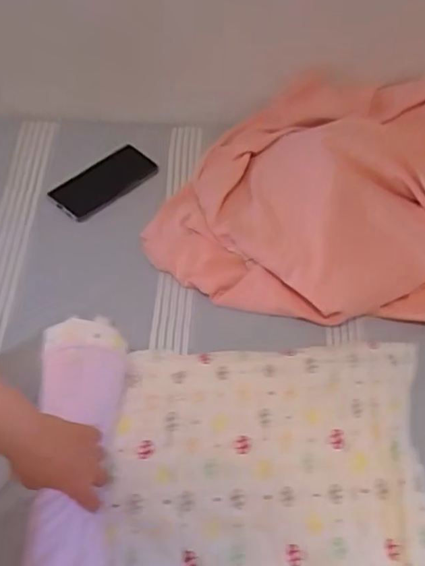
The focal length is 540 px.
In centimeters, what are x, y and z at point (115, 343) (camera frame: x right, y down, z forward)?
(-11.1, 7.6, 65.1)

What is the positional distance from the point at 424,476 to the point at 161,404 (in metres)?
0.334

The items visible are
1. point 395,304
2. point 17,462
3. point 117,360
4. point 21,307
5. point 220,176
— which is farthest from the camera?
point 21,307

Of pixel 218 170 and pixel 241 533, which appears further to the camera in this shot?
pixel 218 170

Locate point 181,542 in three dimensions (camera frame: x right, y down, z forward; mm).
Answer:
(-36, 288, 558)

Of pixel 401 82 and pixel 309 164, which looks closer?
pixel 309 164

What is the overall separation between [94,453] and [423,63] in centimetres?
77.3

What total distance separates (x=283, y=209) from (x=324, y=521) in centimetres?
43.6

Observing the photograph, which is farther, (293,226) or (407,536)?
(293,226)

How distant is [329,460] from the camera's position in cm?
61.0

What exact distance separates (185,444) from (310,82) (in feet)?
1.952

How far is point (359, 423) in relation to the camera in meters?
0.631

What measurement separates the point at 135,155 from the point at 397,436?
1.998 ft

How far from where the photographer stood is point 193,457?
62.5 cm

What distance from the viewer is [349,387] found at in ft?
2.154

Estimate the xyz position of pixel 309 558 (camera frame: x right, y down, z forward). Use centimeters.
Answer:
(10.5, 30.5, 53.6)

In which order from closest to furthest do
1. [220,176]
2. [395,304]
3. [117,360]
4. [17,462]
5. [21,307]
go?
1. [17,462]
2. [117,360]
3. [395,304]
4. [220,176]
5. [21,307]

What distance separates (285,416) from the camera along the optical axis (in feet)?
2.140

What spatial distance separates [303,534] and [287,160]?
0.544 meters

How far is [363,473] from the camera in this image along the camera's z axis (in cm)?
59.3

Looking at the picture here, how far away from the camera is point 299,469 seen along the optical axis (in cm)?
60.5

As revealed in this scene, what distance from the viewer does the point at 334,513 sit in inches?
22.34

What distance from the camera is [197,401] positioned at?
0.669 metres
